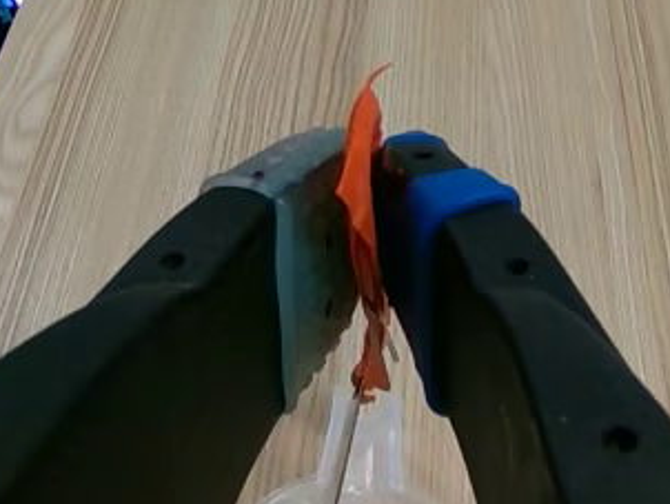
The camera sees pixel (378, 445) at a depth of thirteen inches.
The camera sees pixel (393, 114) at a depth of twenty inches.
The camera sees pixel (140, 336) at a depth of three inches.
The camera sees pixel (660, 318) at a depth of eighteen inches.
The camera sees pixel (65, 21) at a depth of twenty-one inches.
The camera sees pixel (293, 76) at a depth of twenty inches.
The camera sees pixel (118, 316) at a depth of three inches.
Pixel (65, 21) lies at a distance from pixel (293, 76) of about five inches.
